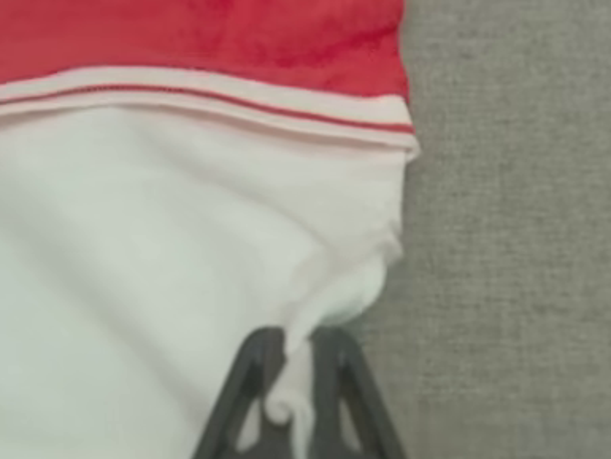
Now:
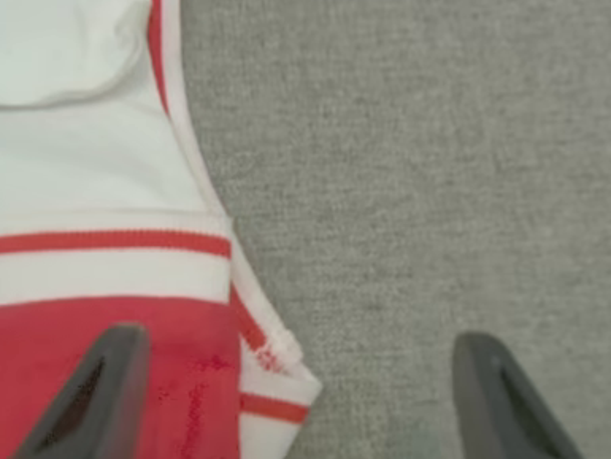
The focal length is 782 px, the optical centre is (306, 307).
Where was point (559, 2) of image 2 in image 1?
out of view
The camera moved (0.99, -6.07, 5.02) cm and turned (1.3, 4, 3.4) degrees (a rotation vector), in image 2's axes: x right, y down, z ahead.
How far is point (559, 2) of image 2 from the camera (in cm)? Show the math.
Match in image 1: out of view, so can't triangulate
Depth ≈ 17.9 cm
